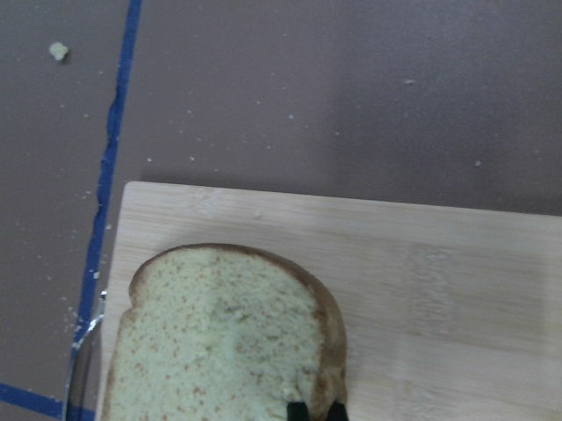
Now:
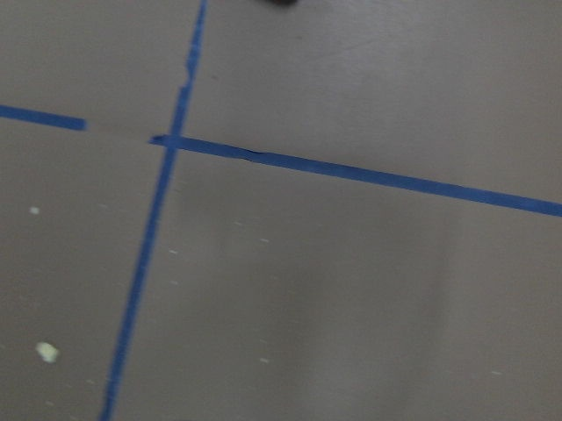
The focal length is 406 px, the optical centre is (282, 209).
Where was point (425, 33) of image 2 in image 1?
out of view
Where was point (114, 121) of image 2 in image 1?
out of view
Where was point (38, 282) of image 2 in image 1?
out of view
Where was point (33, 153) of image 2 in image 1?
out of view
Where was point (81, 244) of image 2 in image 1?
out of view
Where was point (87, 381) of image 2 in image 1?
[98, 72]
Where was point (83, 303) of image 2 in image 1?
out of view
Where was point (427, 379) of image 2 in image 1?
out of view
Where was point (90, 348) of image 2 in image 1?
[100, 39]
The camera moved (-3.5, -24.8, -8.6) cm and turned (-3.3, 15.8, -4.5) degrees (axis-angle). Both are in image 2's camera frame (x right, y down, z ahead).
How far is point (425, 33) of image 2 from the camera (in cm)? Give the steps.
Match in image 1: out of view, so can't triangulate
Depth by eye ≈ 32.1 cm
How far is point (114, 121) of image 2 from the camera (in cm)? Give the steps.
Match in image 1: out of view, so can't triangulate
Depth by eye ≈ 32.4 cm
